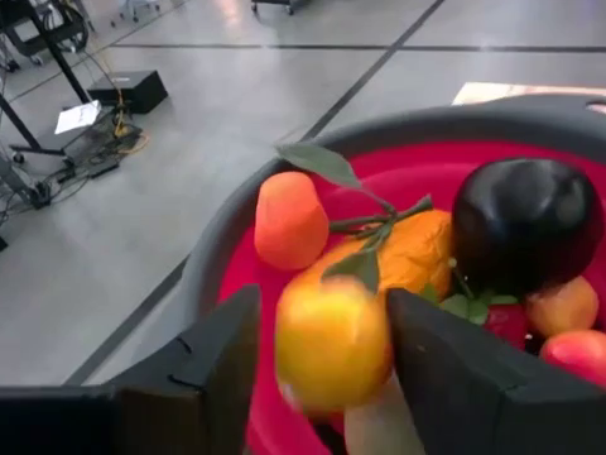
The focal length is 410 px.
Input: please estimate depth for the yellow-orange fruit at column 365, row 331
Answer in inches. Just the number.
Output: 3.7
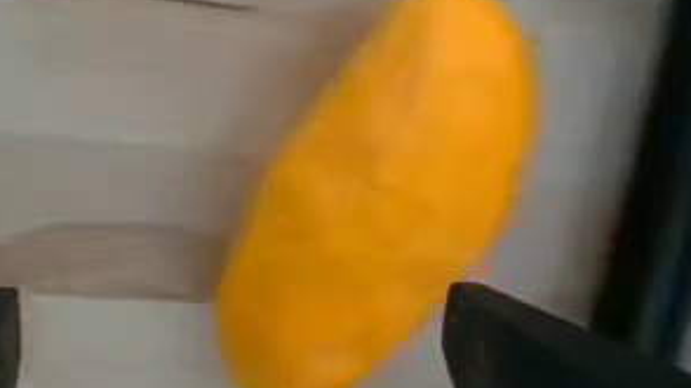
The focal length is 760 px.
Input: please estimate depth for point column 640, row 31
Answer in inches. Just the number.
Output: 9.6
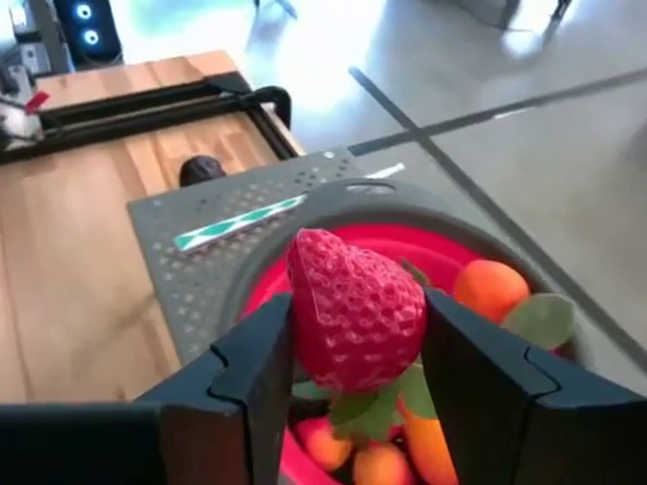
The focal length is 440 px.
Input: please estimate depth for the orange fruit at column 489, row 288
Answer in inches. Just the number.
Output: 9.9
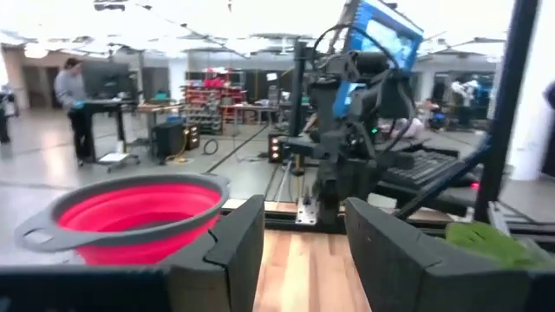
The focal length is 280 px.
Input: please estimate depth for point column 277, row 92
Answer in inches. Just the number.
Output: 205.4
